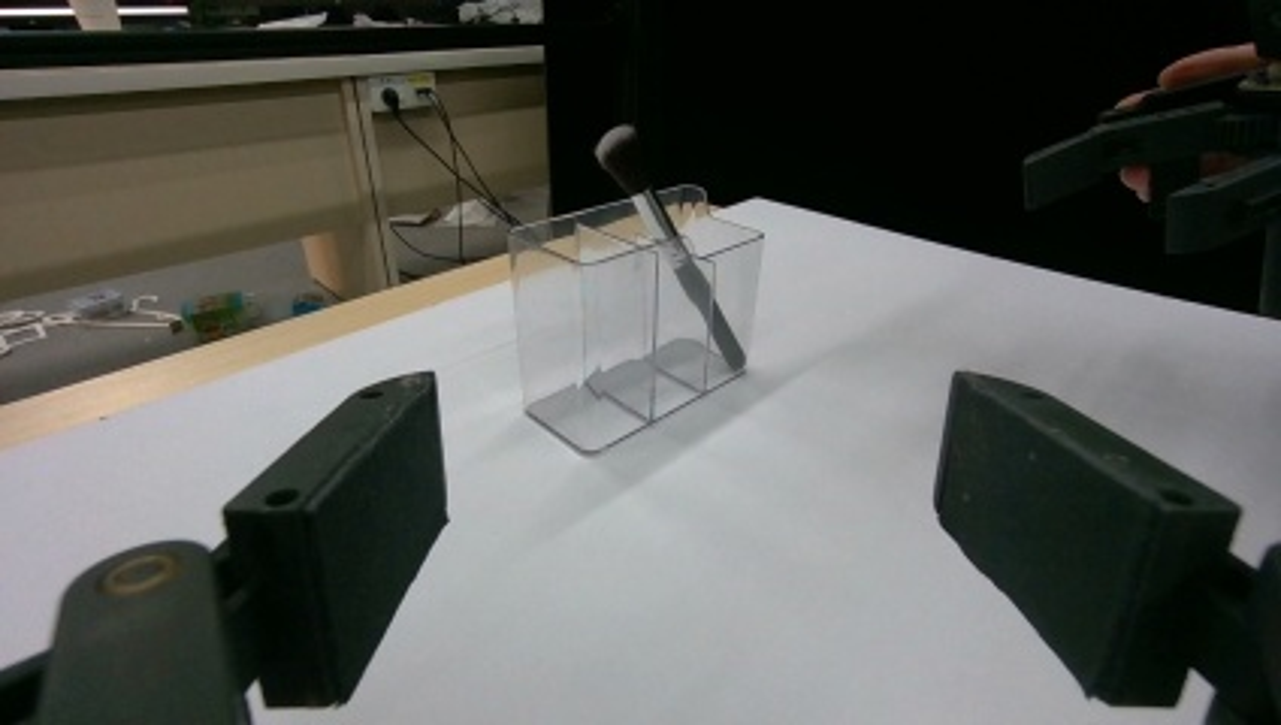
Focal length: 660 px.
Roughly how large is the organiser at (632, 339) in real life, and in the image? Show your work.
Real span ≈ 13.2 cm
Edge pixels: (522, 347), (756, 289)
Span in the image = √((756 - 522)² + (347 - 289)²) = 241 px
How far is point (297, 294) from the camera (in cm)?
207.4
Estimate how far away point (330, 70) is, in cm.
142.6
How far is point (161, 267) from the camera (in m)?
1.445
